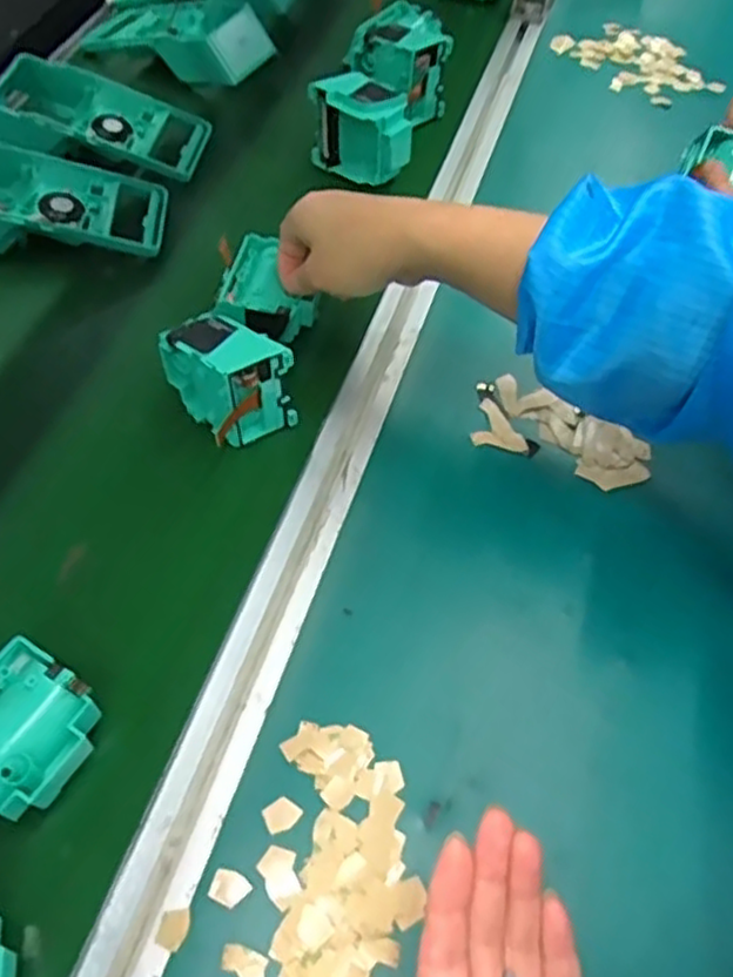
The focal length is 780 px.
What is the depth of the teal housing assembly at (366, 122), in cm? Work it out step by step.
Endpoints: (358, 71), (359, 186)
Actual size ≈ 9.5 cm
Size in the image = √((359 − 358)² + (186 − 71)²) = 115 px
Depth = focal length × actual size ÷ size in the image = 780 × 9.5 ÷ 115 = 64.4 cm
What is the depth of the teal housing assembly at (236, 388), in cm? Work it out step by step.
Endpoints: (161, 363), (293, 363)
Actual size ≈ 8.4 cm
Size in the image = 293 − 161 = 132 px
Depth = focal length × actual size ÷ size in the image = 780 × 8.4 ÷ 132 = 49.6 cm
